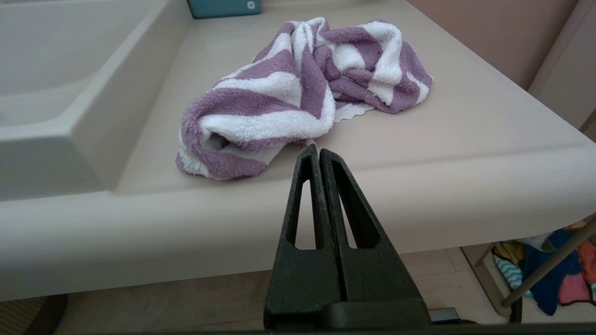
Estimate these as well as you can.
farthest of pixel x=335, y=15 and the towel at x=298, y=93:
pixel x=335, y=15
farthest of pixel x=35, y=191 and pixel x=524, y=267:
pixel x=524, y=267
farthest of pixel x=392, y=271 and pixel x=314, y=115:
pixel x=314, y=115
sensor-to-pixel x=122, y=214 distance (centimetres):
21.2
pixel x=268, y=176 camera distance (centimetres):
22.6
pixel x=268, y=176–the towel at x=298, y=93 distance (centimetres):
6.6
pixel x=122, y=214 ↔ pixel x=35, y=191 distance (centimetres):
6.9
